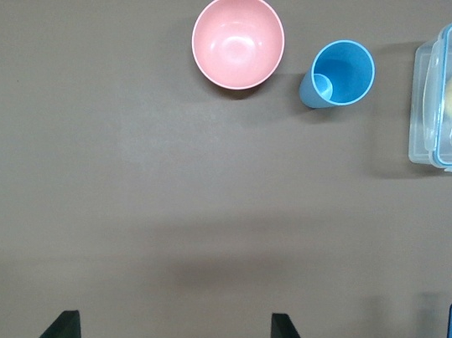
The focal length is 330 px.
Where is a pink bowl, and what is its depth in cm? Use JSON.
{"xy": [237, 33], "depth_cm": 50.3}
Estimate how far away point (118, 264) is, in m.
0.567
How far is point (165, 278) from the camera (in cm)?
56.8
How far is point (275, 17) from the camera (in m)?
0.464
